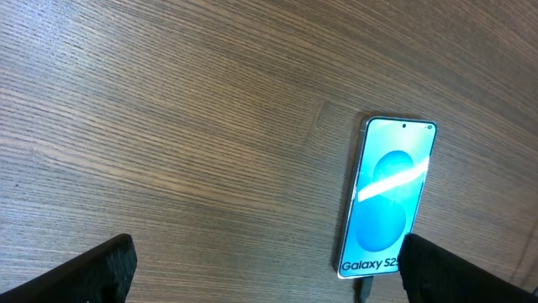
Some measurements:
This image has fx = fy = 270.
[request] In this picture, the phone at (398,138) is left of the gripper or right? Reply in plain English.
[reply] Right for the phone.
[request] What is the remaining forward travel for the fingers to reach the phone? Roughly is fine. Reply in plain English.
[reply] Approx. 13 centimetres.
